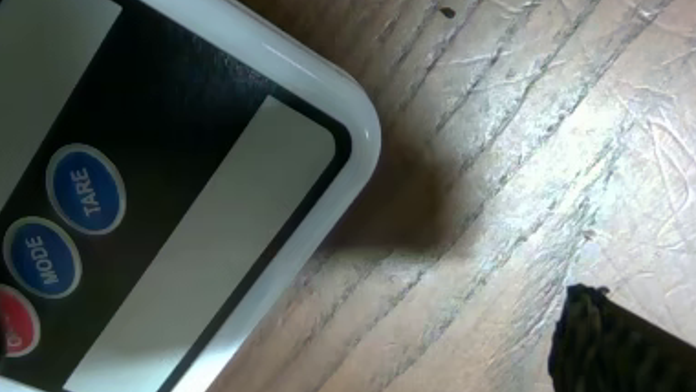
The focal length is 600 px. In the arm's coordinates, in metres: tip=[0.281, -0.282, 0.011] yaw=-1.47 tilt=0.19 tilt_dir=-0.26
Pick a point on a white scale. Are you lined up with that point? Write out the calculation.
White scale: pixel (2, 112)
Going straight down, the gripper lands at: (273, 306)
Error right in the image: about -0.037 m
Error up in the image: about 0.037 m
Image right, in the arm's axes = (cos(yaw), sin(yaw)) = (cos(-1.47), sin(-1.47)) = (0.101, -0.995)
Image up, in the arm's axes = (-sin(yaw), cos(yaw)) = (0.995, 0.101)
Move = error right * image right + error up * image up = -0.037 * (0.101, -0.995) + 0.037 * (0.995, 0.101) = (0.033, 0.041) m
Goal = tip + move = (0.281, -0.282) + (0.033, 0.041) = (0.314, -0.241) m
Distance to move = sqrt(0.033^2 + 0.041^2) = 0.053 m
Lined up (within 0.02 m)? 0.053 >= 0.02, so no
